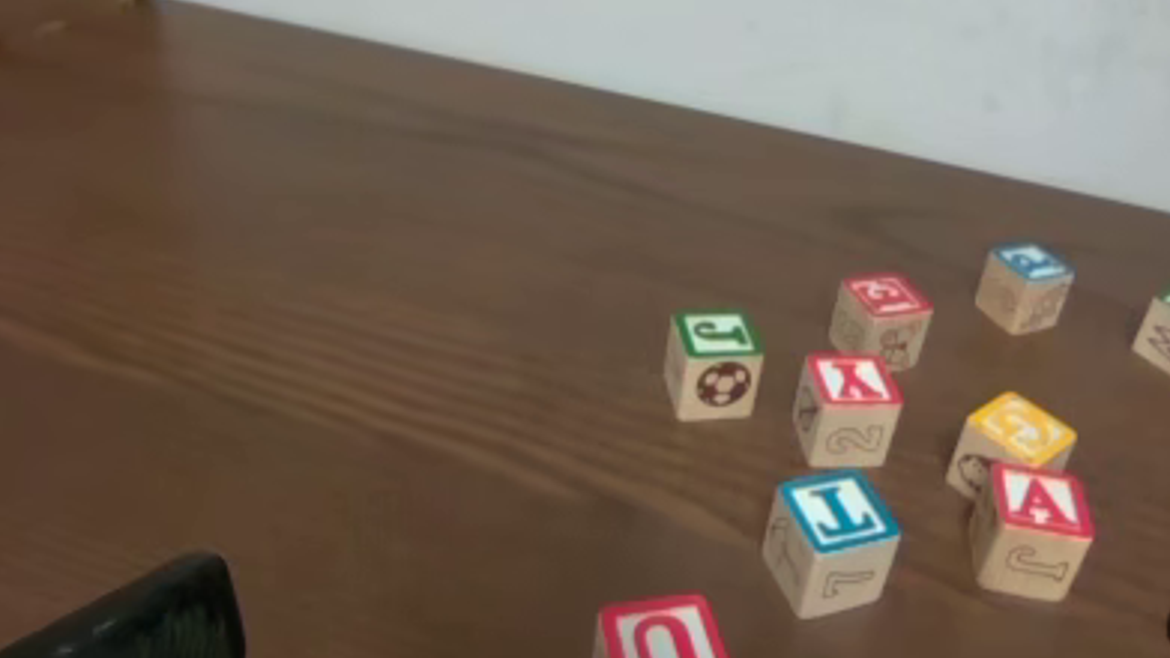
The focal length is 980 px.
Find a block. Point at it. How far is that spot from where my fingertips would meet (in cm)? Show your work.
Where the fingertips would meet: at (691, 611), depth ≈ 9.5 cm
Block: at (830, 545), depth ≈ 28.9 cm
Ahead = object depth - fingertip depth = 28.9 - 9.5 = 19.4 cm
Right of the fingertips ≈ 3.9 cm
Down from the fingertips ≈ 4.9 cm
Distance = √(ahead² + right² + down²) = √(19.4² + 3.9² + 4.9²) = 20.4 cm
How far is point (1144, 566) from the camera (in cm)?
34.0
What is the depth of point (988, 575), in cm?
31.8
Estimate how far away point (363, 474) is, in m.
0.330
